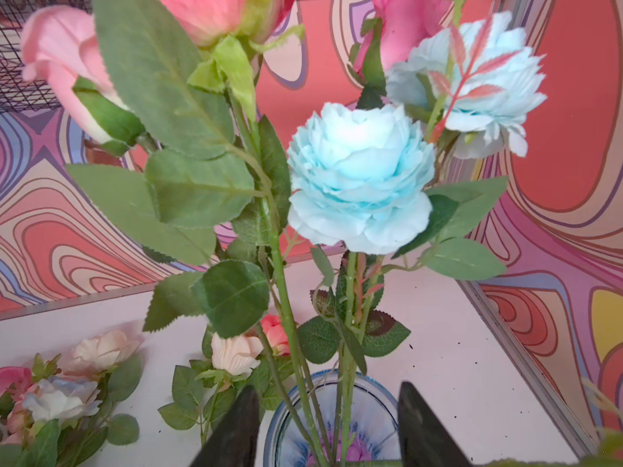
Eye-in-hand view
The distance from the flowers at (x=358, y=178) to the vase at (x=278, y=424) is 18 centimeters.
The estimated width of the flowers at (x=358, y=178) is 6 centimeters.
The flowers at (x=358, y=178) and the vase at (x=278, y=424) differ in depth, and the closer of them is the flowers.
